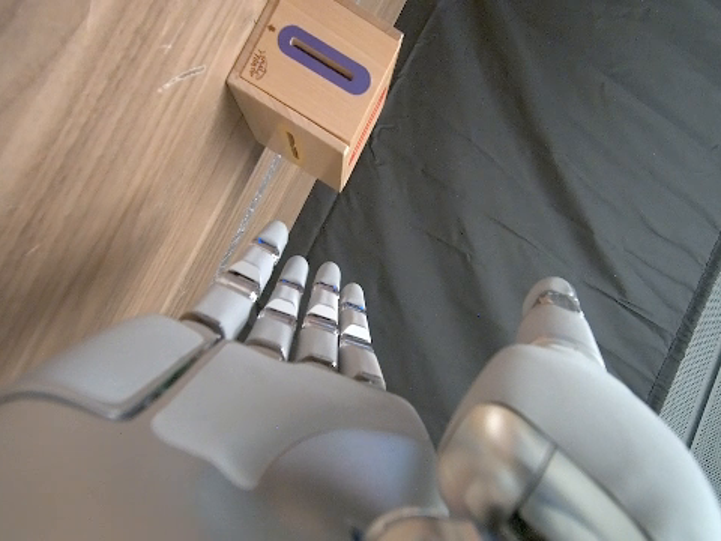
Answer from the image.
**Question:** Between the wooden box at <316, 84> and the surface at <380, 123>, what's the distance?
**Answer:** About 48.8 cm.

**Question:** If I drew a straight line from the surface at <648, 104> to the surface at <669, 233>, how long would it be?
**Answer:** About 26.7 cm.

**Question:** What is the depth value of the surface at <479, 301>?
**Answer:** About 68.8 cm.

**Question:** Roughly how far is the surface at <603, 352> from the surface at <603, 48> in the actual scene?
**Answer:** About 61.0 cm.

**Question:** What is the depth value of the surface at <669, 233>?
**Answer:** About 74.8 cm.

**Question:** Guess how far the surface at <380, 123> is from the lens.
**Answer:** About 68.6 cm.

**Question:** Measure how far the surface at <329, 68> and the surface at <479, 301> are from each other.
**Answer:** About 56.0 cm.

